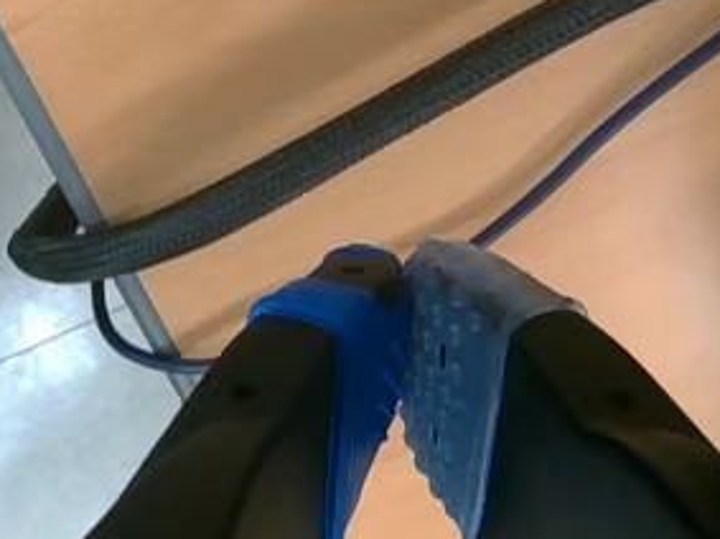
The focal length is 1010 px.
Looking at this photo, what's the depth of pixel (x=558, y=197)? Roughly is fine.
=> 33 cm
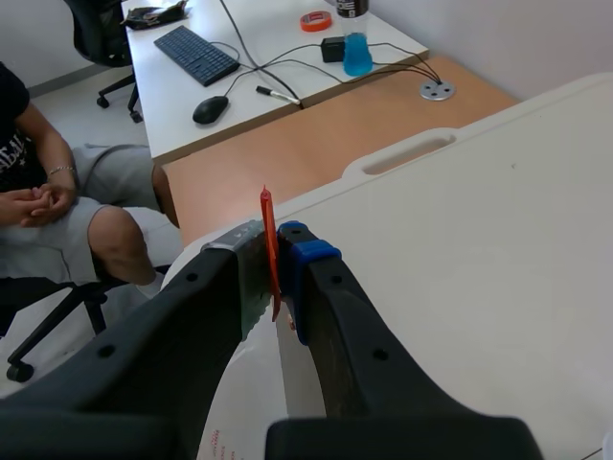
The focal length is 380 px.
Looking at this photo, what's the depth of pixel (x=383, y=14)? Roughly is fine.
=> 102 cm
